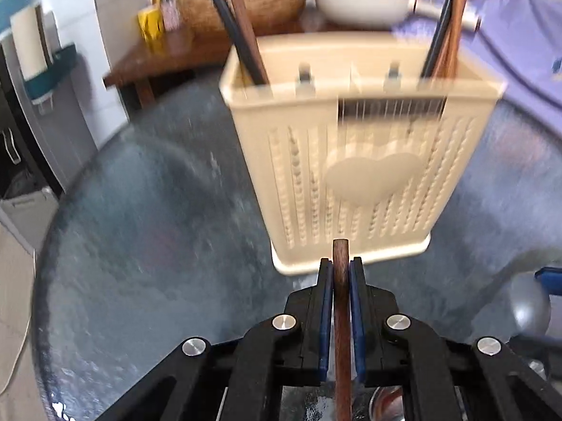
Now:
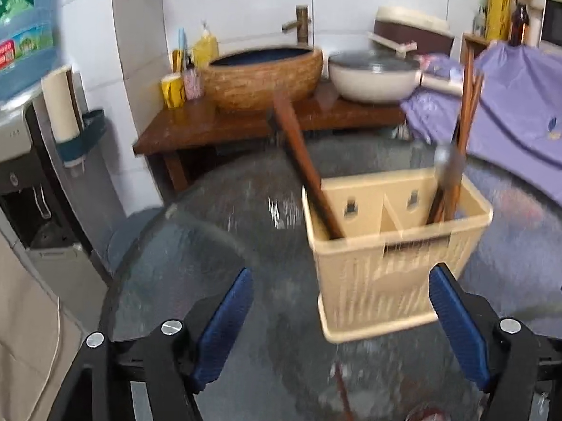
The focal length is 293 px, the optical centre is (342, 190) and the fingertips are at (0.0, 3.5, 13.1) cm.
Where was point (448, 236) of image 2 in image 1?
[441, 106]
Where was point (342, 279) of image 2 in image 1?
[277, 160]
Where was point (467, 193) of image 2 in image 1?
[467, 70]
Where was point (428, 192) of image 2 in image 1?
[414, 68]
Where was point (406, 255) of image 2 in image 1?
[376, 134]
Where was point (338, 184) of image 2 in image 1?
[285, 44]
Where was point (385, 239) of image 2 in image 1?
[340, 90]
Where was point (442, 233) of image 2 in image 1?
[432, 93]
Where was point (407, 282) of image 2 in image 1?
[380, 185]
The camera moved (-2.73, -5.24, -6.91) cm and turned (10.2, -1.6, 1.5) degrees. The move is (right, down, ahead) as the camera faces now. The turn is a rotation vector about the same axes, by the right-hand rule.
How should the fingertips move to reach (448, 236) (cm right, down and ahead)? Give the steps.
Match in image 1: (441, 106)
Lens distortion: too large to triangulate
Depth by eye ~ 20.3 cm
Right of the camera ~ 7.8 cm
Down from the camera ~ 3.4 cm
From the fingertips = (right, down, depth) - fingertips = (7.8, 3.4, 20.3) - (0.0, 3.5, 13.1) = (7.8, -0.1, 7.2) cm
Is that point where the fingertips would close? no
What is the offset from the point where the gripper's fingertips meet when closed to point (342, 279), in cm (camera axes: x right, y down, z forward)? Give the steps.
Match in image 1: (277, 160)
Lens distortion: small
Without the rotation = (277, 160) rotated by (-10.2, 1.6, -1.5) degrees = (286, 214)
Parallax in y = 214 - 279 = -65 px
Pixels from centre = 214 - 190 = 24 px
Depth = (focal length * move down - pixels from centre * move ahead) / parallax = (293 * (-5.24) - 24 * (-6.91)) / (-65) = (-1535.32 - (-165.84)) / (-65) = -1369.48 / (-65) = 21.1 cm
Right of the camera ~ 0.0 cm
Down from the camera ~ 6.6 cm
From the fingertips = (right, down, depth) - fingertips = (0.0, 6.6, 21.1) - (0.0, 3.5, 13.1) = (0.0, 3.1, 8.0) cm
Is that point where the fingertips would close? no
